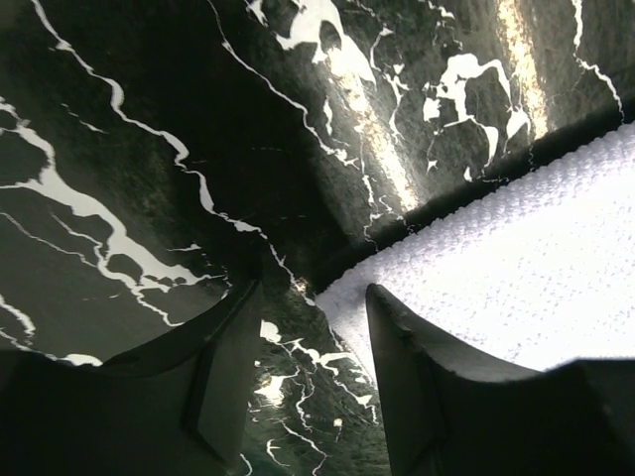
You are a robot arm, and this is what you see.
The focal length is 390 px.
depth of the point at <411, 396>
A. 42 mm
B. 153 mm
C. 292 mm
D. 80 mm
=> D. 80 mm
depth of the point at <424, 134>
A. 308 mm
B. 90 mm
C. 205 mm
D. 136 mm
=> D. 136 mm
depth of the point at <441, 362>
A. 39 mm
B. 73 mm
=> B. 73 mm
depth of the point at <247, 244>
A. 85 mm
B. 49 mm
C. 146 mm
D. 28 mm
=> C. 146 mm
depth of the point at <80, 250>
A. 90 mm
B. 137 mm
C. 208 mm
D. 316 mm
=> B. 137 mm
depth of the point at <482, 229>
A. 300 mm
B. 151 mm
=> B. 151 mm
